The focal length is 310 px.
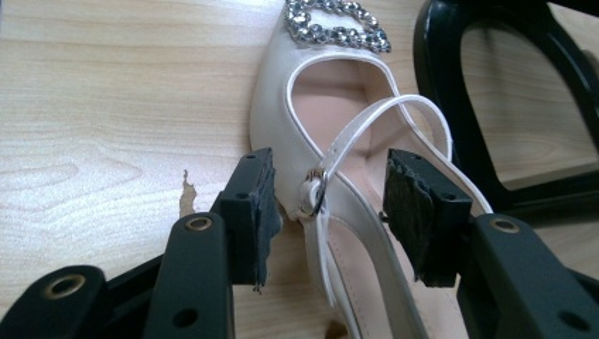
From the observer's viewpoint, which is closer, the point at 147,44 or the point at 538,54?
the point at 147,44

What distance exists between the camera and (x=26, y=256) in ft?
0.383

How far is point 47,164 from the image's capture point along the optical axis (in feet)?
0.417

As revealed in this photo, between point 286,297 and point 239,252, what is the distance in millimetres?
85

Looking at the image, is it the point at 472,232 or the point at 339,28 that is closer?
the point at 472,232

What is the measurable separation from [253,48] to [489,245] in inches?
6.41

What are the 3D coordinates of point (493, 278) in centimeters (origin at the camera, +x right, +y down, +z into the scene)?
(3.9, 2.2, 6.0)

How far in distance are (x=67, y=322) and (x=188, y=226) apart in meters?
0.028

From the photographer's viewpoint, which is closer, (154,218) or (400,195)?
(400,195)

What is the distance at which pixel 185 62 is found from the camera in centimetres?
16.4

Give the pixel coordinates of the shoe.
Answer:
(332,134)

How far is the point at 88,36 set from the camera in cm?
14.7

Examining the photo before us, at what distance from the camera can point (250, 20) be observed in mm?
188

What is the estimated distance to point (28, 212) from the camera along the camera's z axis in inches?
4.74

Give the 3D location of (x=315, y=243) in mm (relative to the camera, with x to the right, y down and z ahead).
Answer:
(6, 24, 97)

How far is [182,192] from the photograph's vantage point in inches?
5.75

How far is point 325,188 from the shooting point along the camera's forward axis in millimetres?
95

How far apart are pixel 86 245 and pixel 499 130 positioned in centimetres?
30.1
